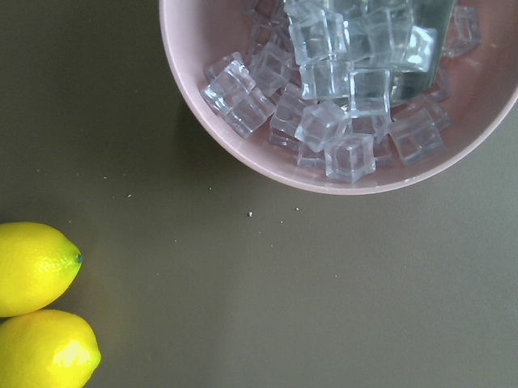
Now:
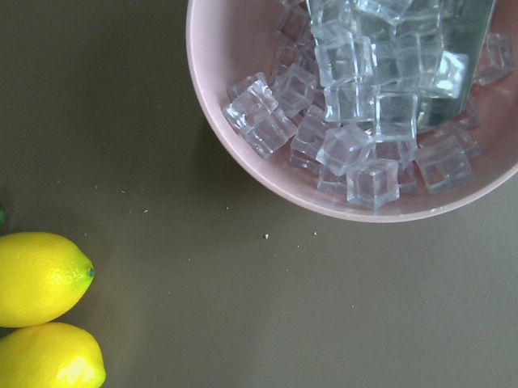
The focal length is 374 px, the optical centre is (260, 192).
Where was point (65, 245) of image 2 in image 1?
[50, 233]
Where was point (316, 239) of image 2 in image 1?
[299, 214]
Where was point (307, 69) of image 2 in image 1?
[283, 48]
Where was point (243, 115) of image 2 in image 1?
[221, 96]
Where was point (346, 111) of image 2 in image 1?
[321, 88]
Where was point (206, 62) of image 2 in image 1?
[182, 44]
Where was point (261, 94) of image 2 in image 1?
[238, 74]
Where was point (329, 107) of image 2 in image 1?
[305, 84]
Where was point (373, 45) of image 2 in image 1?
[345, 22]
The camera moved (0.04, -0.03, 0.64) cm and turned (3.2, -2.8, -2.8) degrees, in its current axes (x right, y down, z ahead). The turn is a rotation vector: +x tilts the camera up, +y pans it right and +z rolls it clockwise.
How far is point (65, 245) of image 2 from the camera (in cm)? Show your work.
In image 1: (50, 233)
Lens distortion: small
With the camera's turn undone = (50, 233) rotated by (-3.2, 2.8, 2.8) degrees = (70, 243)
Shift in x = 70 - 65 = 5 px, too small to triangulate
Depth: about 27.4 cm
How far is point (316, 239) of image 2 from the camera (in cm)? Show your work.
In image 1: (299, 214)
Lens distortion: small
With the camera's turn undone = (299, 214) rotated by (-3.2, 2.8, 2.8) degrees = (316, 238)
Shift in y = 238 - 239 = -1 px, too small to triangulate
Depth: about 29.0 cm
